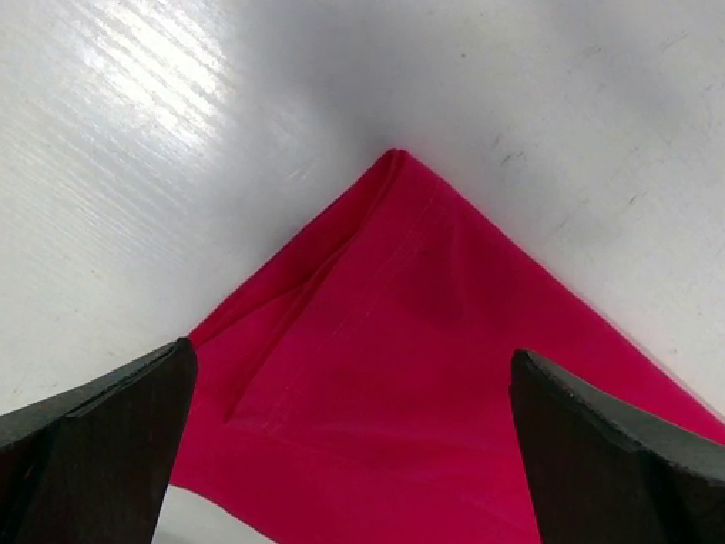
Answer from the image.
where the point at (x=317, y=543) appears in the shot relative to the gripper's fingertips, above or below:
Below.
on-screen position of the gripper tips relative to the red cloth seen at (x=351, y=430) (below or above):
Above.
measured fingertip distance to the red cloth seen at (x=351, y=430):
108 mm.
